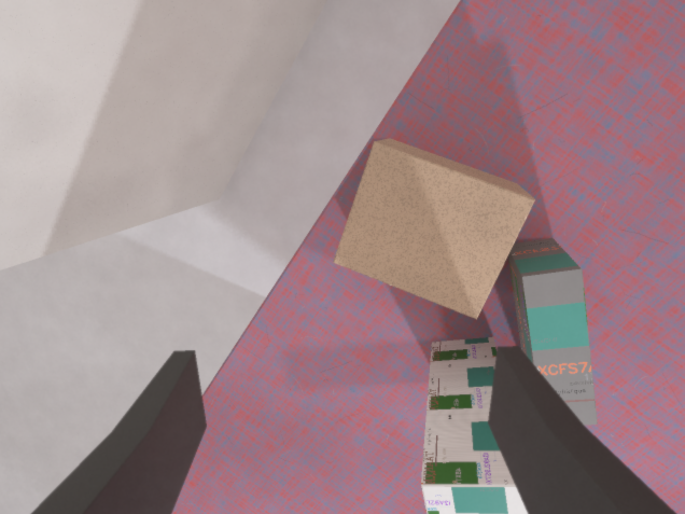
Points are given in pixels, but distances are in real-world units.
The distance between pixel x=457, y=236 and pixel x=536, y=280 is 5 centimetres.
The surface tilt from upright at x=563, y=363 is 90 deg.
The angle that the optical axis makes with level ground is 69 deg.
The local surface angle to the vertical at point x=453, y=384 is 0 deg.
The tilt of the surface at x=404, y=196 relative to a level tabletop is 0 deg.
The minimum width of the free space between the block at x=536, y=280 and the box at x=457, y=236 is 1 centimetre.
